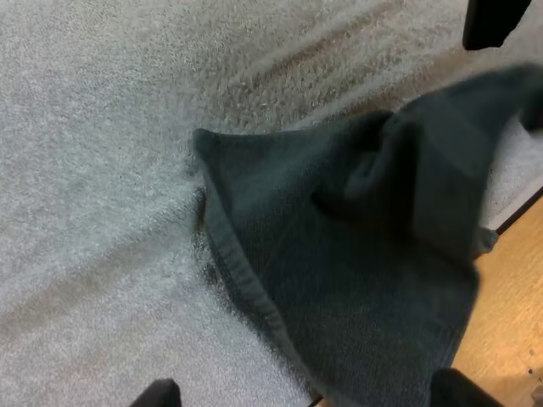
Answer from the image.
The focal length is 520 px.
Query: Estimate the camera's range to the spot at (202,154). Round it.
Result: 14 inches.
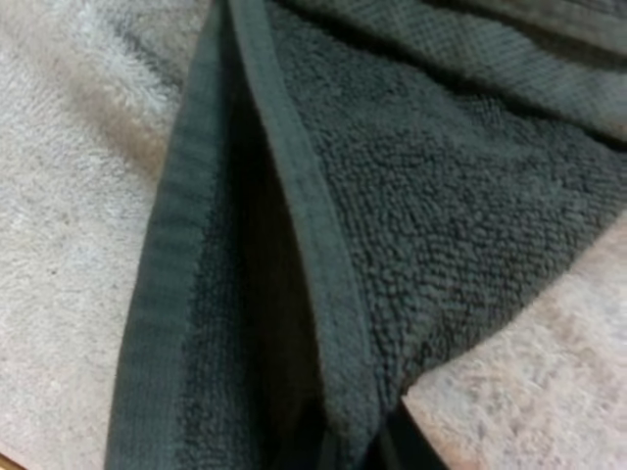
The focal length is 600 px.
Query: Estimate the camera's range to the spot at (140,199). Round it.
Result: 9 inches.
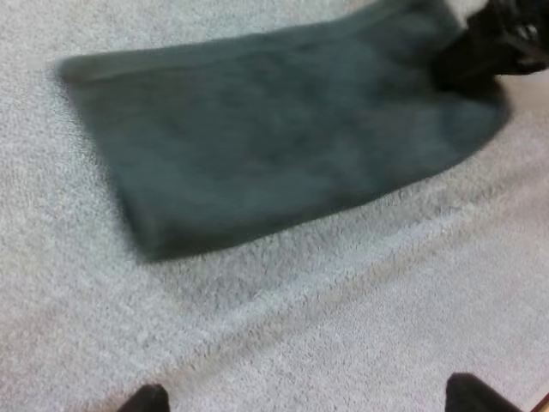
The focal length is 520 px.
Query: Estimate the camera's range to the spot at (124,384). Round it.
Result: 10 inches.
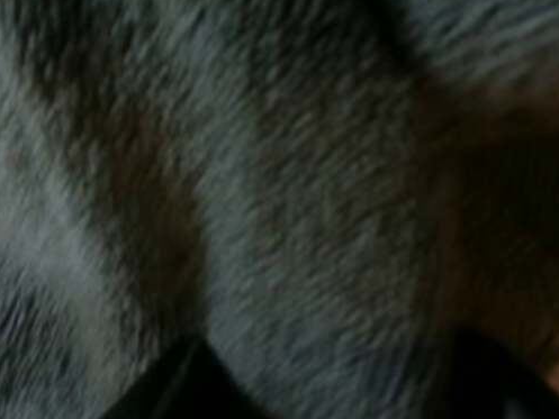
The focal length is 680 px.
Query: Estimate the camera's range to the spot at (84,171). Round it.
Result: 5 inches.
